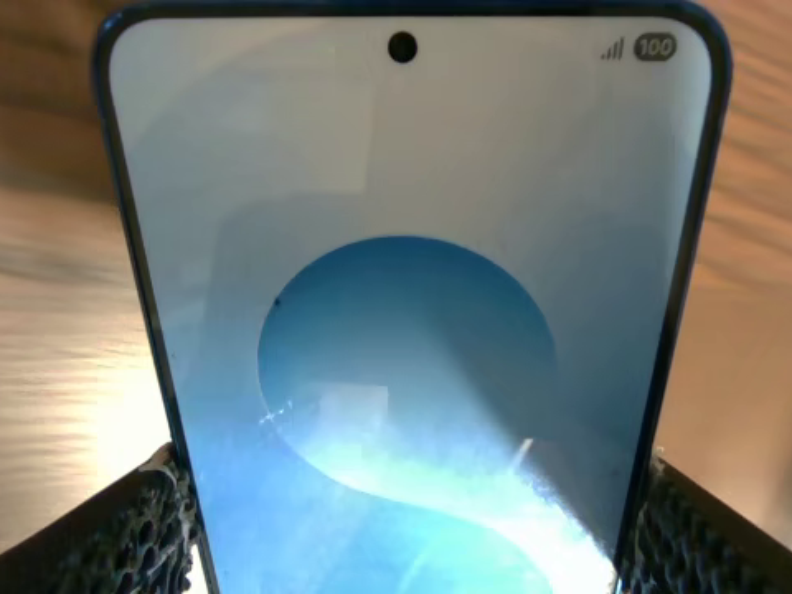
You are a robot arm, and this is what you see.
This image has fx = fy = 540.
Euclidean distance to the phone located at (411, 172) from fingertips (meters): 0.057
